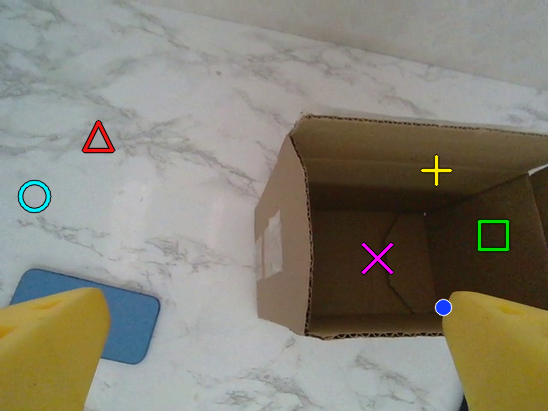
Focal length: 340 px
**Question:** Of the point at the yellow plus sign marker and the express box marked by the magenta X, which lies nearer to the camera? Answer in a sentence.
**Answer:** The point at the yellow plus sign marker and the express box marked by the magenta X differ in depth, and the closer of them is the point at the yellow plus sign marker.

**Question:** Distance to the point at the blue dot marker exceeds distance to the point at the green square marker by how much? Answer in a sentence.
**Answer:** How much farther the point at the blue dot marker is than the point at the green square marker from the camera: 7.9 cm.

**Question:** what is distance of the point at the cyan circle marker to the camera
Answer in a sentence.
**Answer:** The range from the camera to the point at the cyan circle marker is 38.0 cm.

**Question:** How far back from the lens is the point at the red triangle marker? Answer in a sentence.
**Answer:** Measured from the camera, the point at the red triangle marker is 41.0 cm away.

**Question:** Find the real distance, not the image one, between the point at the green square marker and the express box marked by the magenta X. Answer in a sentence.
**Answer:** The direct distance between the point at the green square marker and the express box marked by the magenta X works out to 13.5 cm.

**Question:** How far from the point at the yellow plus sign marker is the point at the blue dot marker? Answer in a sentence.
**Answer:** The segment joining the point at the blue dot marker and the point at the yellow plus sign marker has a length of 20.3 cm.

